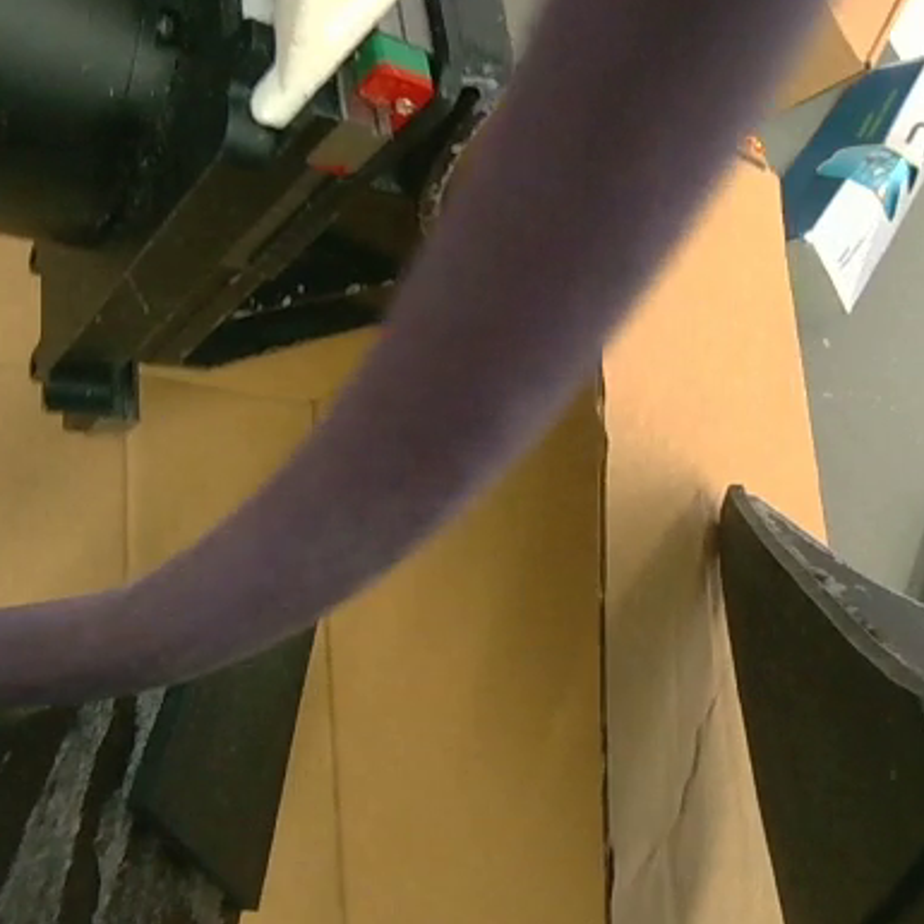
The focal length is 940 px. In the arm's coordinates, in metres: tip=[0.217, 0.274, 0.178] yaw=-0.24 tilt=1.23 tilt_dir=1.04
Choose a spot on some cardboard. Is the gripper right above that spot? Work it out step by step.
Cardboard: at (846, 42)
Going straight down, the gripper lands at: (521, 512)
Error right in the picture ≈ 0.268 m
Error up in the picture ≈ 0.254 m
Picture right, in the arm's axes = (cos(yaw), sin(yaw)) = (cos(-0.24), sin(-0.24)) = (0.971, -0.238)
Picture up, in the arm's axes = (-sin(yaw), cos(yaw)) = (0.238, 0.971)
Move = error right * picture right + error up * picture up = 0.268 * (0.971, -0.238) + 0.254 * (0.238, 0.971) = (0.321, 0.183) m
Target = tip + move = (0.217, 0.274) + (0.321, 0.183) = (0.538, 0.457) m
Length of the move = sqrt(0.321^2 + 0.183^2) = 0.369 m
Lined up (within 0.02 m)? 0.369 >= 0.02, so no
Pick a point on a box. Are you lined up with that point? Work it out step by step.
Box: at (850, 186)
Going straight down, the gripper lands at: (521, 512)
Error right in the picture ≈ 0.298 m
Error up in the picture ≈ 0.196 m
Picture right, in the arm's axes = (cos(yaw), sin(yaw)) = (cos(-0.24), sin(-0.24)) = (0.971, -0.238)
Picture up, in the arm's axes = (-sin(yaw), cos(yaw)) = (0.238, 0.971)
Move = error right * picture right + error up * picture up = 0.298 * (0.971, -0.238) + 0.196 * (0.238, 0.971) = (0.336, 0.119) m
Target = tip + move = (0.217, 0.274) + (0.336, 0.119) = (0.553, 0.393) m
Length of the move = sqrt(0.336^2 + 0.119^2) = 0.356 m
Lined up (within 0.02 m)? 0.356 >= 0.02, so no
